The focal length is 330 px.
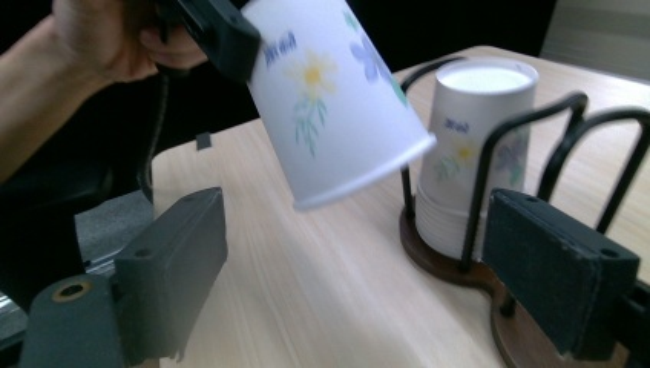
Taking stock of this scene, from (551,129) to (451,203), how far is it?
0.24 m

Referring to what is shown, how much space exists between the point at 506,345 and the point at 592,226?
13.9cm

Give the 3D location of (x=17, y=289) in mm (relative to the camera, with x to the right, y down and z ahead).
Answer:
(-332, 115, 359)

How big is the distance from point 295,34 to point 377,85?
36 millimetres

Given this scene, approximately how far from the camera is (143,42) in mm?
218

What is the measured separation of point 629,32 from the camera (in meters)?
1.21

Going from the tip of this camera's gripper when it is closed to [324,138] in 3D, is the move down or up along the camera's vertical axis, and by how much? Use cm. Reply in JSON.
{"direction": "up", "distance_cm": 2.3}

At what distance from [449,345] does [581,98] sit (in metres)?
0.16

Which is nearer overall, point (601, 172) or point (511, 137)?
point (511, 137)

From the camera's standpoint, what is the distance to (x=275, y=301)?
25.0 cm

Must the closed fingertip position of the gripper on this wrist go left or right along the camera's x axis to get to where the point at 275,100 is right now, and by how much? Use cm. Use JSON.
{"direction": "left", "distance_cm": 2.8}

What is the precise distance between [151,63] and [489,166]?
0.24 m

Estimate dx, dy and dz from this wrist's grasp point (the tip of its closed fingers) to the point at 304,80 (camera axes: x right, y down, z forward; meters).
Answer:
(-0.016, -0.044, 0.010)

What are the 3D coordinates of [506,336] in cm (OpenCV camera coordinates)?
(10.7, 9.0, 19.4)

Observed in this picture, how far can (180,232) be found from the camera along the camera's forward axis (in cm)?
7.1

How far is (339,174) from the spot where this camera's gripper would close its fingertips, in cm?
1.4

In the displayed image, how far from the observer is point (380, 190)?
1.086ft

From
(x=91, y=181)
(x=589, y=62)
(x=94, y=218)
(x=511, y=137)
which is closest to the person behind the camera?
(x=511, y=137)

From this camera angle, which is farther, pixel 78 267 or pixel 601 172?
pixel 78 267

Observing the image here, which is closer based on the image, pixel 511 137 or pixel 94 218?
pixel 511 137

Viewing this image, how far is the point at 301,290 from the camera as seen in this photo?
9.98 inches

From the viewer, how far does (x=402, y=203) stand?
313 mm

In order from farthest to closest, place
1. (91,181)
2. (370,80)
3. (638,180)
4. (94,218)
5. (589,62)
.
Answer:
(94,218) > (589,62) > (91,181) > (638,180) > (370,80)

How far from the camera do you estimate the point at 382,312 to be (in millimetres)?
230

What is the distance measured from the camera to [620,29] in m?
1.23

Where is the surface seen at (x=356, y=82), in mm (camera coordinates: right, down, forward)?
(12, -37, 120)

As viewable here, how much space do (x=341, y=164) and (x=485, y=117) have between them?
104 millimetres
